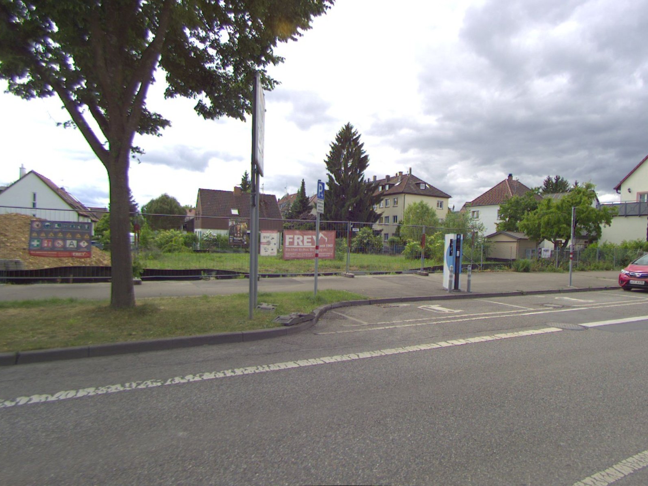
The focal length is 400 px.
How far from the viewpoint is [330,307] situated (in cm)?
901

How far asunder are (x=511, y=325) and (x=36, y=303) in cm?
900

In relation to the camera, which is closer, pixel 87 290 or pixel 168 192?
pixel 87 290

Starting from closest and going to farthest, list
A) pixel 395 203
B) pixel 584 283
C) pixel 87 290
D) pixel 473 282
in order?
pixel 87 290, pixel 473 282, pixel 584 283, pixel 395 203

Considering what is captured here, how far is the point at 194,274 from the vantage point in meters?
13.4

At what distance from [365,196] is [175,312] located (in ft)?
178

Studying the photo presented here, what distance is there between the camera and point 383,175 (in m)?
74.4

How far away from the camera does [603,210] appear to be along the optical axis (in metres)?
30.0

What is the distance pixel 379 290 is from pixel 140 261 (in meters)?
6.30

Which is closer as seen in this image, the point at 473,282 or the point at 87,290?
the point at 87,290

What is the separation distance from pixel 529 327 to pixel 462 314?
146 cm

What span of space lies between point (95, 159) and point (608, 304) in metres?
12.2

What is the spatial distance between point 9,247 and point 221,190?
40.6 meters

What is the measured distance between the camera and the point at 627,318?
8.15 meters

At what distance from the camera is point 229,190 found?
58.8 meters

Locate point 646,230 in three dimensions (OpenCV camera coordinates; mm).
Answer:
(24098, -887, 28414)

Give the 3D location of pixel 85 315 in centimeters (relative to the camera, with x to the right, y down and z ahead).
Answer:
(-385, 113, 669)

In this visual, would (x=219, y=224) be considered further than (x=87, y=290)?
Yes

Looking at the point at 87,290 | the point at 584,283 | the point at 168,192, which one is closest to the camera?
the point at 87,290

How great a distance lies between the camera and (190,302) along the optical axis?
8209 millimetres

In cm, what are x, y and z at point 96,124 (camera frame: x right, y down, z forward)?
(-388, -194, 707)

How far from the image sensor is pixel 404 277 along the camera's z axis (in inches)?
565

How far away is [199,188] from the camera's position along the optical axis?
187 feet
